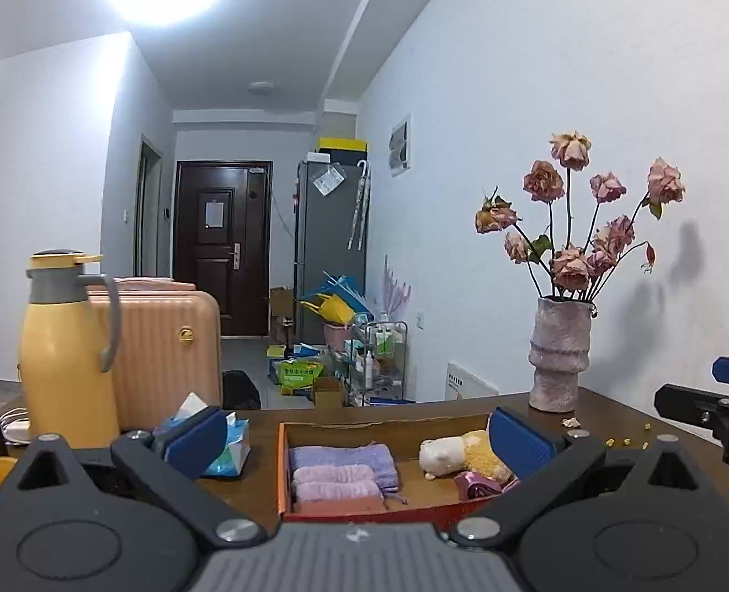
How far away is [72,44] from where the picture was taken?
2.106 meters

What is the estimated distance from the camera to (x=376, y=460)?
0.532 m

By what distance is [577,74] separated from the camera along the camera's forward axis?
3.060 ft

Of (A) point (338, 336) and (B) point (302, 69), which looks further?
(B) point (302, 69)

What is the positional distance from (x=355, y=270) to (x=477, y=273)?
1822 millimetres

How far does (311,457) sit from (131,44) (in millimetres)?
3288

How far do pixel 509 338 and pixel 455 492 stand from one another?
0.961 metres

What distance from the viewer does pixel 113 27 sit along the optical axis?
2.110 m

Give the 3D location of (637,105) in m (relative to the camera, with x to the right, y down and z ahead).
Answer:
(0.646, -0.459, 0.744)

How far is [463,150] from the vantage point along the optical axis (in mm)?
1682

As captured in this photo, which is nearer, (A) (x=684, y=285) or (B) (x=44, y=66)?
(A) (x=684, y=285)

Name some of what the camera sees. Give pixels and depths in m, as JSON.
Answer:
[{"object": "plush toy", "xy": [462, 456], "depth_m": 0.540}, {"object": "cardboard box", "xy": [388, 426], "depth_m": 0.587}]

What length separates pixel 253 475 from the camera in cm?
52.8

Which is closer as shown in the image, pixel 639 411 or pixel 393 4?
pixel 639 411

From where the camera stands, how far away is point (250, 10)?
88.89 inches

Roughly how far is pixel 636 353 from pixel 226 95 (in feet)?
14.147

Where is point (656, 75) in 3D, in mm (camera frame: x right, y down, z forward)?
(665, -510, 662)

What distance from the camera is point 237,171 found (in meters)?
4.660
